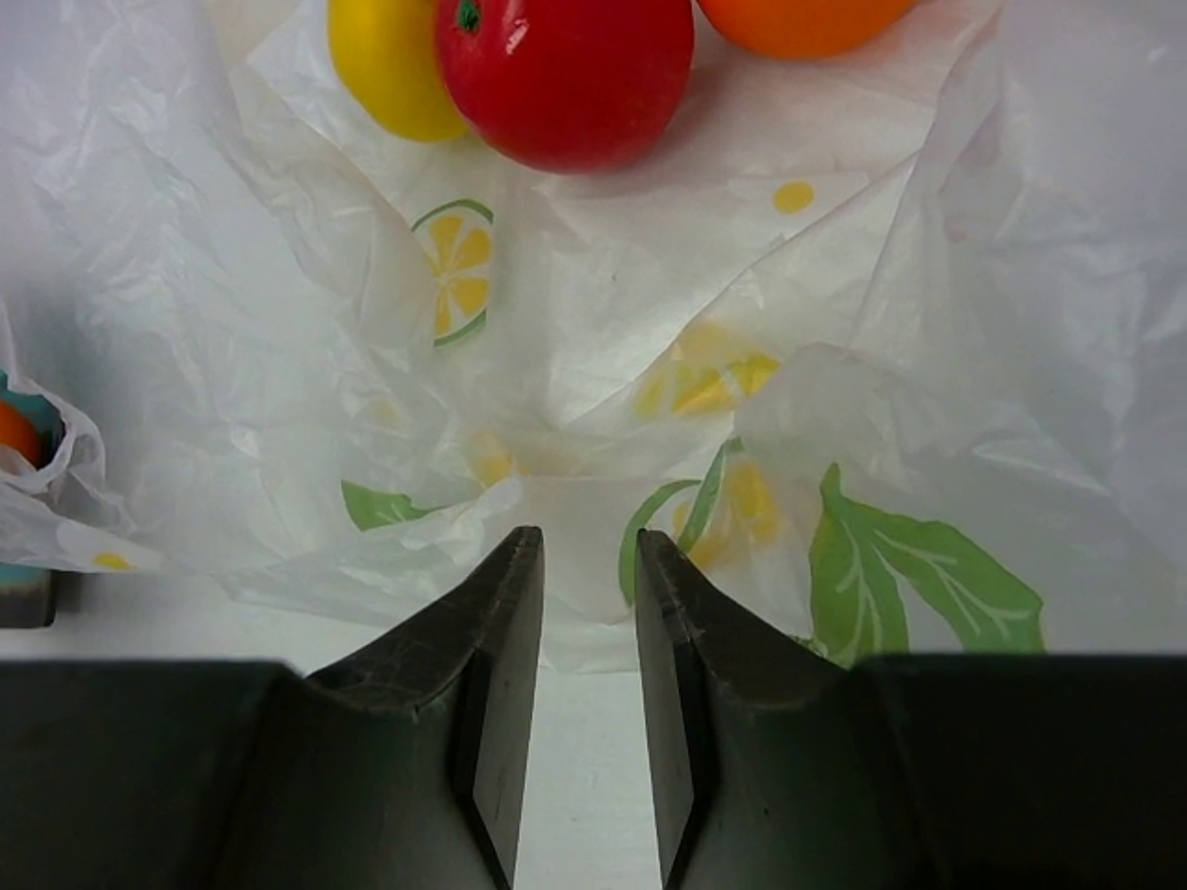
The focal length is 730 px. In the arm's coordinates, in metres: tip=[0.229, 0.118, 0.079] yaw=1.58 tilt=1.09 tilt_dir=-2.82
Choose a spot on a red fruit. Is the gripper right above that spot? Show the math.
Red fruit: pixel (561, 76)
Spot straight below the gripper: (711, 545)
Error right in the image: about -0.026 m
Error up in the image: about 0.132 m
Image right, in the arm's axes = (cos(yaw), sin(yaw)) = (cos(1.58), sin(1.58)) = (-0.009, 1.000)
Image up, in the arm's axes = (-sin(yaw), cos(yaw)) = (-1.000, -0.009)
Move = error right * image right + error up * image up = -0.026 * (-0.009, 1.000) + 0.132 * (-1.000, -0.009) = (-0.132, -0.027) m
Target = tip + move = (0.229, 0.118) + (-0.132, -0.027) = (0.097, 0.091) m
Length of the move = sqrt((-0.132)^2 + (-0.027)^2) = 0.135 m
Lined up (within 0.02 m)? 0.135 >= 0.02, so no
